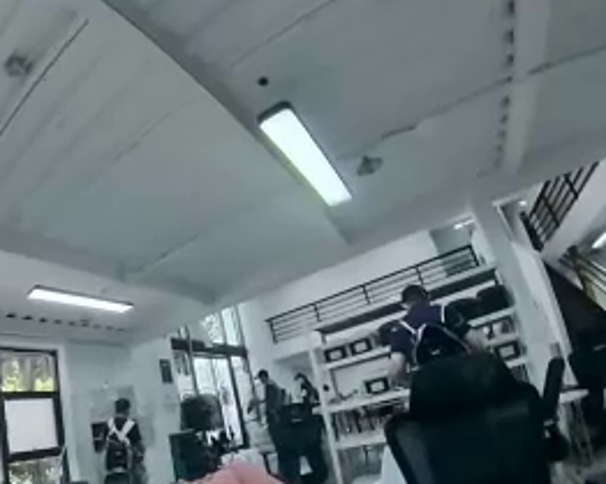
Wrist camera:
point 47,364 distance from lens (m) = 3.62
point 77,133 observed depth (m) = 1.85
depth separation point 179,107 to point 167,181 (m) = 0.50
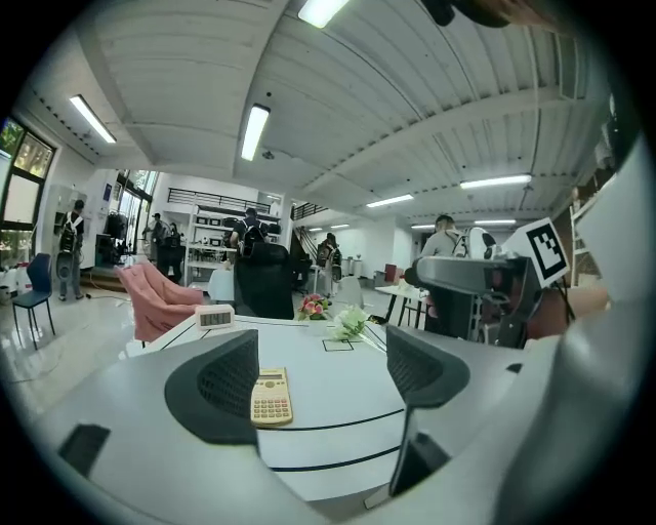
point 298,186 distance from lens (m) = 3.84
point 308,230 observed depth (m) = 5.62
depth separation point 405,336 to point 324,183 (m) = 3.26
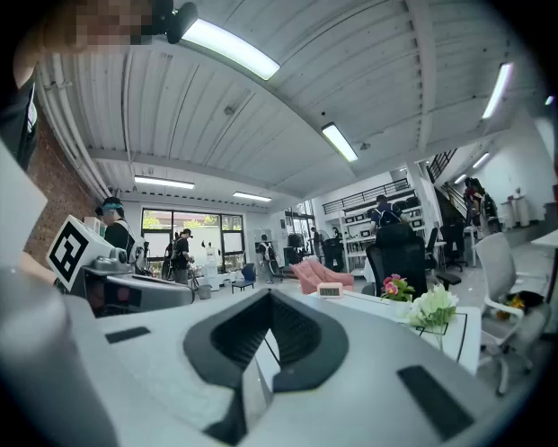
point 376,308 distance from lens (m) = 0.44
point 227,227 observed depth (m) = 4.72
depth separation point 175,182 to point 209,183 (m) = 0.98
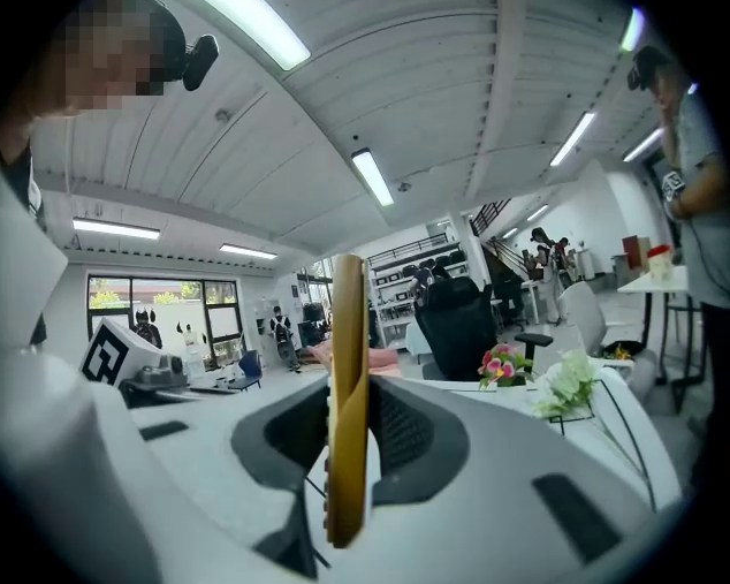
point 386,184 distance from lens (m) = 2.02
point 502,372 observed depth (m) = 0.29
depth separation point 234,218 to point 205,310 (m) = 0.84
